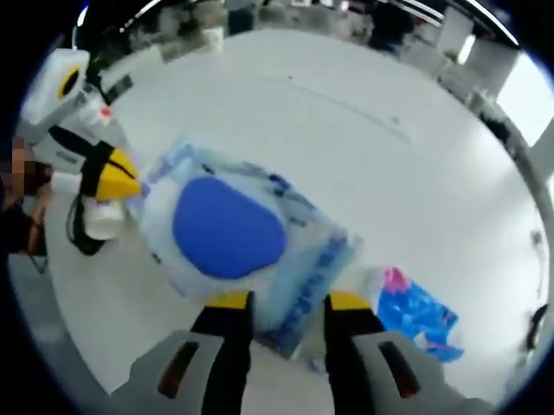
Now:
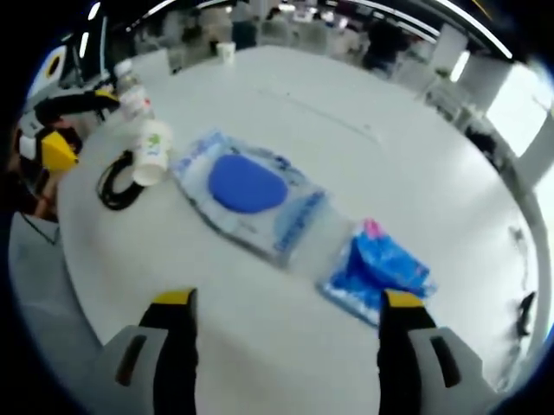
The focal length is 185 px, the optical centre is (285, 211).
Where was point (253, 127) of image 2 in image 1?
[239, 127]
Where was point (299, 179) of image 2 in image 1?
[304, 213]
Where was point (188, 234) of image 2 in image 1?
[159, 298]
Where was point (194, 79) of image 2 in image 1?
[176, 73]
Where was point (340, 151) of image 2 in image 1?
[364, 157]
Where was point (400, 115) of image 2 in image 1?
[424, 102]
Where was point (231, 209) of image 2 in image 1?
[205, 273]
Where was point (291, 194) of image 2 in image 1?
[293, 243]
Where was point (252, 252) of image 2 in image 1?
hidden
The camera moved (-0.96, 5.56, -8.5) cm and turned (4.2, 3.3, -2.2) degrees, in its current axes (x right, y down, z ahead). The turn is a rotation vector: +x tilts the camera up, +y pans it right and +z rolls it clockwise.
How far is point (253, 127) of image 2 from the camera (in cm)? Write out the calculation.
Same point in image 1: (239, 127)
Lens distortion: too large to triangulate
Depth ≈ 30.0 cm
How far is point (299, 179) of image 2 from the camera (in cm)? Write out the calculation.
Same point in image 1: (304, 213)
Lens distortion: small
Corrected for the turn = (304, 213) rotated by (-4.2, -3.3, 2.2) degrees = (293, 227)
Shift in y = 227 − 179 = 48 px
Pixels from centre = 227 − 211 = 16 px
Depth = (focal length × move down − pixels from centre × move ahead) ÷ shift = (185 × 5.56 − 16 × (-8.5)) ÷ 48 = (1028.6 − (-136)) ÷ 48 = 1164.6 ÷ 48 = 24.3 cm
